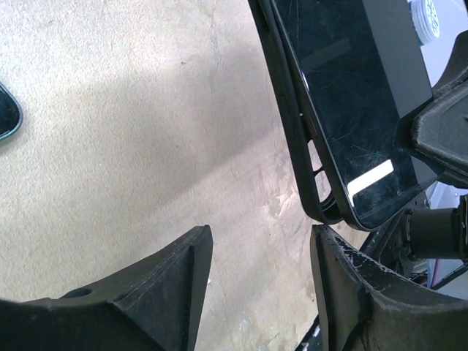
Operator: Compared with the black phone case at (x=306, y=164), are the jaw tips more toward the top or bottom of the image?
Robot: bottom
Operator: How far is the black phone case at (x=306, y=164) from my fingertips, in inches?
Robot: 1.8
